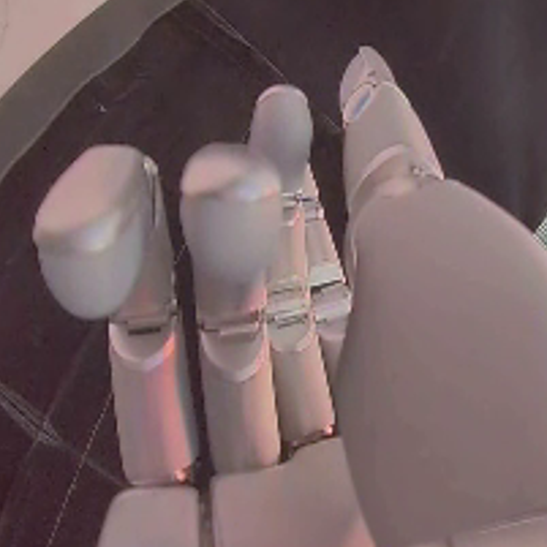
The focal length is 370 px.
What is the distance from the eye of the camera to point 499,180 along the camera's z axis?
3.706 feet

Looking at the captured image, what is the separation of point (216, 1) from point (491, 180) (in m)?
1.029

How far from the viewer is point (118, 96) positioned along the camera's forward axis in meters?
0.683

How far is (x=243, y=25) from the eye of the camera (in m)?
0.801

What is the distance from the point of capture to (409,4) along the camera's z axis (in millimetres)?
851

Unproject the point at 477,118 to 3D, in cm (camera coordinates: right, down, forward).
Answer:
(64.9, -40.5, 101.0)

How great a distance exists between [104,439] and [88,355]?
5.09 inches

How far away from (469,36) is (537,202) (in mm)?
659

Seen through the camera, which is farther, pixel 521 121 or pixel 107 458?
pixel 521 121

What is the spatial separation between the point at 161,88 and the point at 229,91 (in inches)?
6.26

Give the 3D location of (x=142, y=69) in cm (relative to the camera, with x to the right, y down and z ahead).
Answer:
(-28.4, -31.5, 70.3)

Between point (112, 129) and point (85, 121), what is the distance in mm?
58

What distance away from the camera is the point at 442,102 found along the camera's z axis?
3.292 ft

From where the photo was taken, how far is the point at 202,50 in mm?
764

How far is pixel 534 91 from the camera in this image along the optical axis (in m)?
0.910

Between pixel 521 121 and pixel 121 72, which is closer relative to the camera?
pixel 121 72

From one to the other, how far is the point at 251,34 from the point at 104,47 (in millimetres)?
610

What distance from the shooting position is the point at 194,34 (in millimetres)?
748

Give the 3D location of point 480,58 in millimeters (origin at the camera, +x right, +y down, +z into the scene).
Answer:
(603, -526, 898)

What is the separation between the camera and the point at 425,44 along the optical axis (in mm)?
909

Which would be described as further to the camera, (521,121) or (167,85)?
(521,121)
